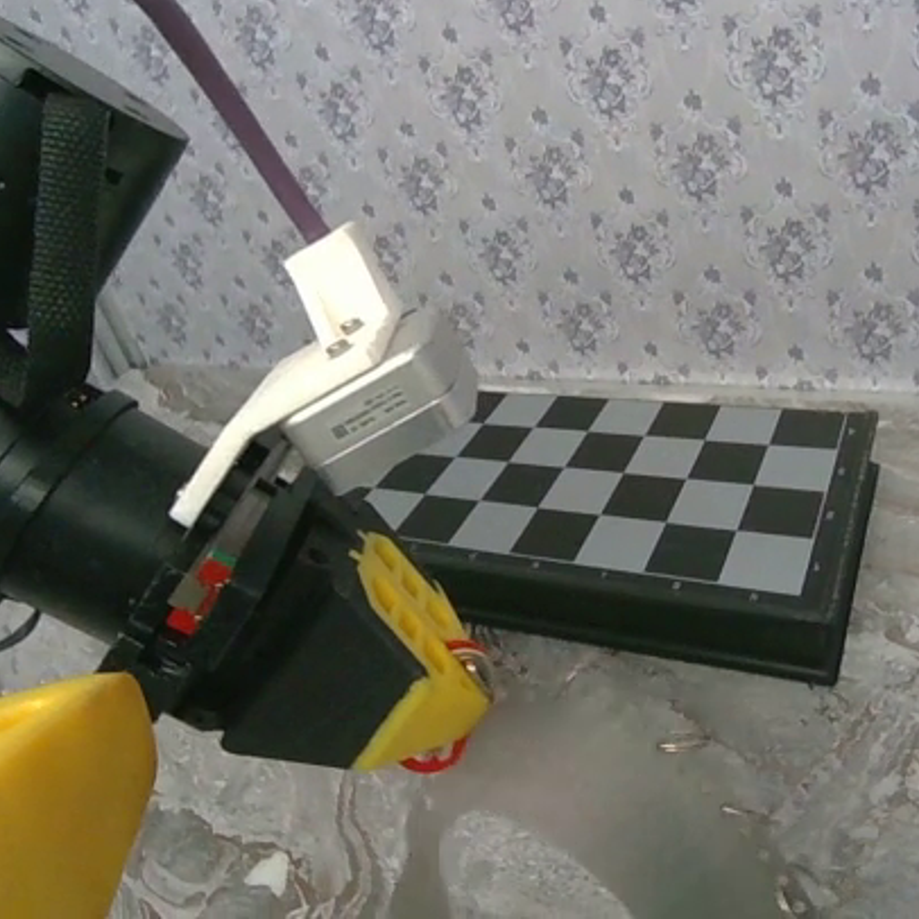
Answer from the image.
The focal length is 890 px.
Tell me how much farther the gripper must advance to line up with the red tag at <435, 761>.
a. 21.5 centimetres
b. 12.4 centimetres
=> b.
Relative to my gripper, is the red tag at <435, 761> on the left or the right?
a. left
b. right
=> a.
